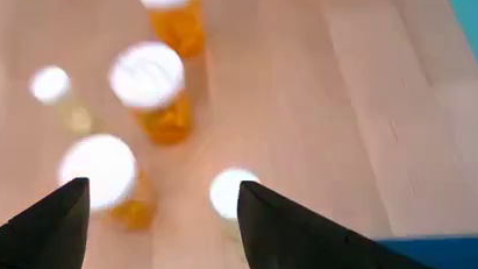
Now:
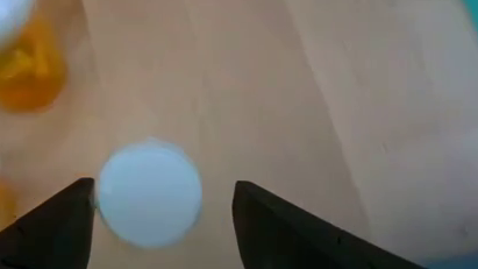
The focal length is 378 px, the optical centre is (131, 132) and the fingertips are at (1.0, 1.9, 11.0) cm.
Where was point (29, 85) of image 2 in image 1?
[171, 130]
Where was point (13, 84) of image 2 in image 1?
[162, 129]
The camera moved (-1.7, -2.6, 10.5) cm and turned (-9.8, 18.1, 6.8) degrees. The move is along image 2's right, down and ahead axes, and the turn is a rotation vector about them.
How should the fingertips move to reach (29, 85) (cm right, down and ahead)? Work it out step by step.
In image 1: (171, 130)
Lens distortion: small
Corrected for the turn = (171, 130) rotated by (9.8, -18.1, -6.8) degrees = (45, 66)
Disparity in y = 66 - 85 = -19 px
Pixels from centre = 66 - 132 = -66 px
Depth = (focal length * move down - pixels from centre * move ahead) / disparity = (378 * (-2.6) - (-66) * 10.5) / (-19) = (-982.8 - (-693)) / (-19) = -289.8 / (-19) = 15.3 cm
Right of the camera = (x - centre x) * depth / focal length = (29 - 131) * 15.3 / 378 = -4.1 cm
Down from the camera = (y - centre y) * depth / focal length = (85 - 132) * 15.3 / 378 = -1.9 cm
Offset = (right, down, depth) - fingertips = (-4.1, -1.9, 15.3) - (1.0, 1.9, 11.0) = (-5.1, -3.8, 4.3) cm
Would closing now pinch that exact spot? no
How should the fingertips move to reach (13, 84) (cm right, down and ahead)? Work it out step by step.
In image 1: (162, 129)
Lens distortion: small
Corrected for the turn = (162, 129) rotated by (9.8, -18.1, -6.8) degrees = (36, 66)
Disparity in x = 36 - 13 = 23 px
Pixels from centre = 36 - 131 = -95 px
Depth = (focal length * move right - pixels from centre * move ahead) / disparity = (378 * (-1.7) - (-95) * 10.5) / 23 = (-642.6 - (-997.5)) / 23 = 354.9 / 23 = 15.4 cm
Right of the camera = (x - centre x) * depth / focal length = (13 - 131) * 15.4 / 378 = -4.8 cm
Down from the camera = (y - centre y) * depth / focal length = (84 - 132) * 15.4 / 378 = -2.0 cm
Offset = (right, down, depth) - fingertips = (-4.8, -2.0, 15.4) - (1.0, 1.9, 11.0) = (-5.8, -3.9, 4.4) cm
Would closing now pinch that exact spot? no
